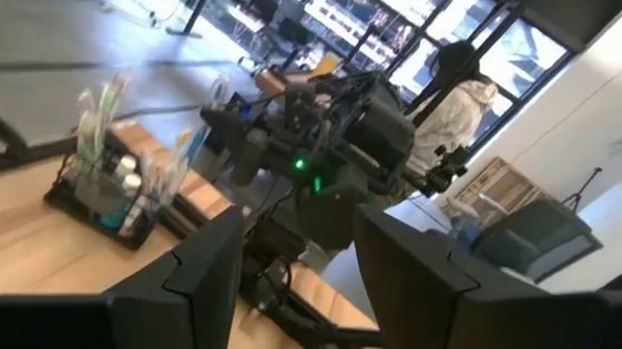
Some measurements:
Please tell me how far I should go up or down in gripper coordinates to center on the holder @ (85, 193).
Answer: 15.8 cm down.
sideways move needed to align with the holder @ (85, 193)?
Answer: 25.6 cm to the left.
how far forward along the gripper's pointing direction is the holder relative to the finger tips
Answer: 33.2 cm.
